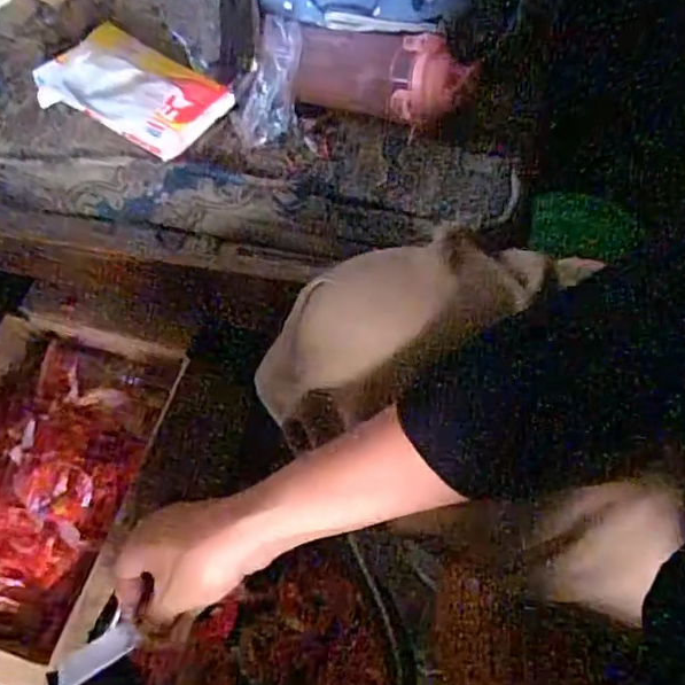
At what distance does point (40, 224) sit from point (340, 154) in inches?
11.96

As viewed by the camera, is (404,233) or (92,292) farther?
(92,292)

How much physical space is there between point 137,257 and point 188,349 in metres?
0.14

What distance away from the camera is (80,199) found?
0.65 m

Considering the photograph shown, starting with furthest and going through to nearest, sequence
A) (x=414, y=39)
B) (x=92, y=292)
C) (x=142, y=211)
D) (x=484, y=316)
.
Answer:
(x=92, y=292)
(x=142, y=211)
(x=414, y=39)
(x=484, y=316)

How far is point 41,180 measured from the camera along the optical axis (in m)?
0.64

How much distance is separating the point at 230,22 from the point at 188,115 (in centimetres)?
12.3

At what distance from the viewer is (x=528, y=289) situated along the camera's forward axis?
0.41 m

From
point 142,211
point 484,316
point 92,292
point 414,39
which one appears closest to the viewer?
point 484,316

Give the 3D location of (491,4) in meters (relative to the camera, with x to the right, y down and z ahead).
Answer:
(0.139, -0.316, 0.581)

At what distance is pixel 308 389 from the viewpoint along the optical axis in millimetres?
424

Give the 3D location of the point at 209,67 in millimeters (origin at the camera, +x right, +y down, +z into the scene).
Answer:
(-138, -291, 678)

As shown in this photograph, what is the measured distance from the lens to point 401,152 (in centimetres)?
59.8

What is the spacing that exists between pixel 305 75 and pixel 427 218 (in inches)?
6.91

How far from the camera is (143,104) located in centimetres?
57.2

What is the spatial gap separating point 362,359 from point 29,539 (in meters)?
0.50

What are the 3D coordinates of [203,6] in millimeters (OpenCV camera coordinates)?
(-147, -360, 684)

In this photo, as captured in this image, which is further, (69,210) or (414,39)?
(69,210)

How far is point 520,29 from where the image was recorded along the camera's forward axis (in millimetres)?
559

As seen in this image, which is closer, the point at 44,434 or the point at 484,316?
the point at 484,316

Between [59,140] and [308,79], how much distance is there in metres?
0.25

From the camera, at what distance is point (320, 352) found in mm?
420

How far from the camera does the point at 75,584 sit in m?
0.73
